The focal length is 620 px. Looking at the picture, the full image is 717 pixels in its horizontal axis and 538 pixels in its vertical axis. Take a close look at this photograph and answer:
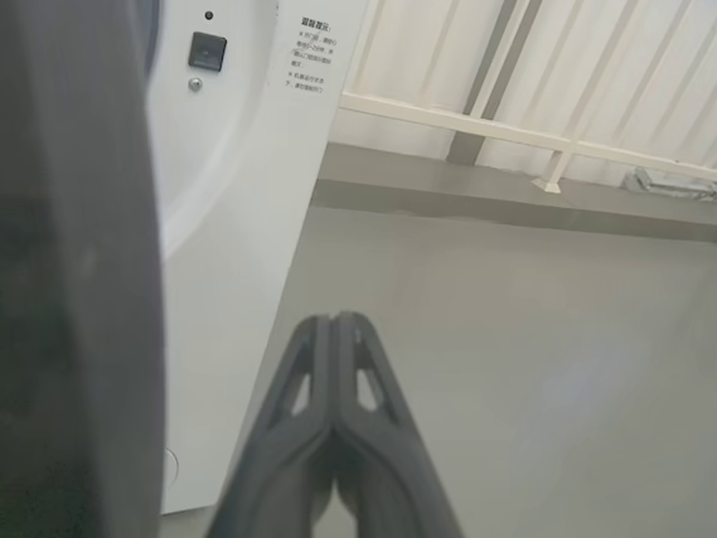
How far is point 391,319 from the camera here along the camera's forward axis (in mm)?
1059

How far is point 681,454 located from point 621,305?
47.0 cm

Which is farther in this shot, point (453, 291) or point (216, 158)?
point (453, 291)

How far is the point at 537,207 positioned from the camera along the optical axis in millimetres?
1633

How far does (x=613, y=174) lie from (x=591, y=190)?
0.08 metres

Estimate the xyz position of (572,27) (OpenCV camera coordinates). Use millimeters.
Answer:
(497, -561, 1411)

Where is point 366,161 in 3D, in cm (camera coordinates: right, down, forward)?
(1.8, -26.4, 152.8)

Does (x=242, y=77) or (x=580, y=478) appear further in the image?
(x=580, y=478)

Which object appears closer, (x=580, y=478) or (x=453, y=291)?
(x=580, y=478)

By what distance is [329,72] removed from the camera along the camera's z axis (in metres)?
0.40

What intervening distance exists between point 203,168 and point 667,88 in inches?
61.48

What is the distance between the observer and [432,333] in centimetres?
106.1

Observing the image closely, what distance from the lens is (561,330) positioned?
1201 millimetres

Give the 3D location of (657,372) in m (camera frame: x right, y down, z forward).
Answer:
(0.551, 0.191, 1.173)

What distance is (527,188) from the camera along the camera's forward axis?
171.2 cm

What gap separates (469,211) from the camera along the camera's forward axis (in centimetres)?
157.3

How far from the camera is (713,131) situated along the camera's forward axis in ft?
5.79

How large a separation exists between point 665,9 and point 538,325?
0.88 meters

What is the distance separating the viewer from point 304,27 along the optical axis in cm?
37.7

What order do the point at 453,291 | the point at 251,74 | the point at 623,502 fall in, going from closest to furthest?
the point at 251,74, the point at 623,502, the point at 453,291

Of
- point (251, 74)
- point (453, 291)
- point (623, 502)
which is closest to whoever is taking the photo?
point (251, 74)

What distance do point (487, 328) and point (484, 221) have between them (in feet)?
1.79

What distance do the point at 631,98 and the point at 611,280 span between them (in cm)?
48.6
